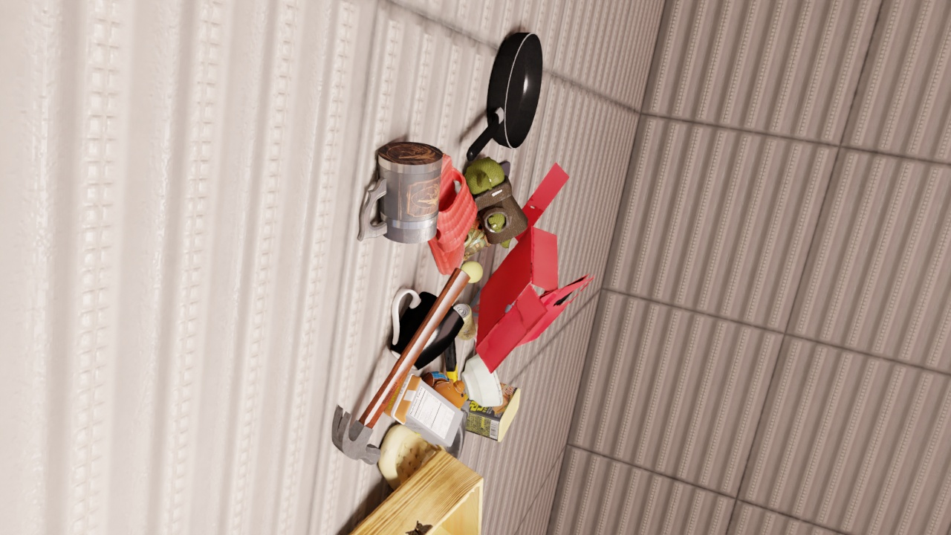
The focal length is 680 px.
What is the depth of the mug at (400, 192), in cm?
85.4
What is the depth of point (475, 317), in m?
1.30
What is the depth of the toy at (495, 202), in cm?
114.3
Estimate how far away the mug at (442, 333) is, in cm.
101.7
